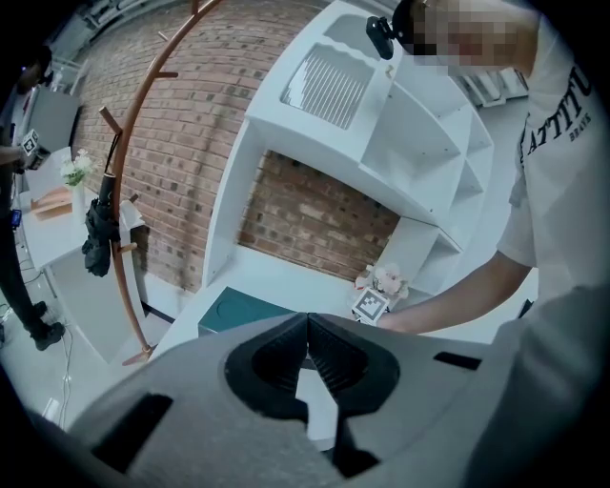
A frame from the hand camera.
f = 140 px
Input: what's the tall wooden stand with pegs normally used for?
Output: hanging coats and bags
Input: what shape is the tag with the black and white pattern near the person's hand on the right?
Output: it's square.
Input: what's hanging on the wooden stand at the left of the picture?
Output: it's a folded black umbrella.
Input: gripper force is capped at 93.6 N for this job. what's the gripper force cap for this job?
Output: 93.6 N
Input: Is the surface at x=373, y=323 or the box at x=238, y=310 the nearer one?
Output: surface at x=373, y=323
